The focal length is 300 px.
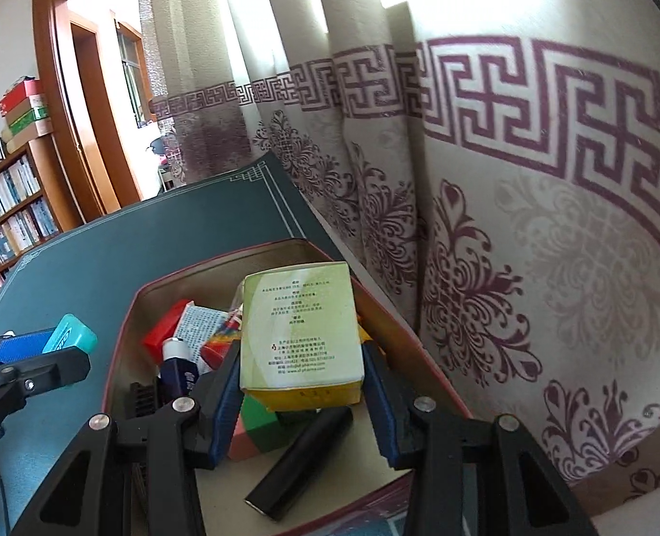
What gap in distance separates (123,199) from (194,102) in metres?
2.239

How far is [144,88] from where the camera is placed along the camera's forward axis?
3050 millimetres

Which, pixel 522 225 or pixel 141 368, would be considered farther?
pixel 141 368

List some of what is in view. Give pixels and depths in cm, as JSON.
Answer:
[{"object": "carton", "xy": [302, 329], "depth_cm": 10.3}]

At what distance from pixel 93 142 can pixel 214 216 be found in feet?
4.793

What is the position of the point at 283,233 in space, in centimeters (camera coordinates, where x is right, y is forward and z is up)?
(-6.3, 40.1, 4.8)

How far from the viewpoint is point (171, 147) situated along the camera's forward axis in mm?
591

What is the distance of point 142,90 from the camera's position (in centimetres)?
300.7

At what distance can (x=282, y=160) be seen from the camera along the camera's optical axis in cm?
57.5

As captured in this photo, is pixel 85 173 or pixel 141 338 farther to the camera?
pixel 85 173

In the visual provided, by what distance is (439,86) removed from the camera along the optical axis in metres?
0.104

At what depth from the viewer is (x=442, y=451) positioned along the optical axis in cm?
5.9

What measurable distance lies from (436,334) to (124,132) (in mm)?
2914

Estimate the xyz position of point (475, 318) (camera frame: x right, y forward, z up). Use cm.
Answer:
(8.3, 15.2, -2.8)

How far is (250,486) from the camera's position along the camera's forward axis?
0.460 ft

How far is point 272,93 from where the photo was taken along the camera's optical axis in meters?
0.472

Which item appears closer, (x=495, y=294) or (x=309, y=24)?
(x=495, y=294)

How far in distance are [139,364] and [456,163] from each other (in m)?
0.250
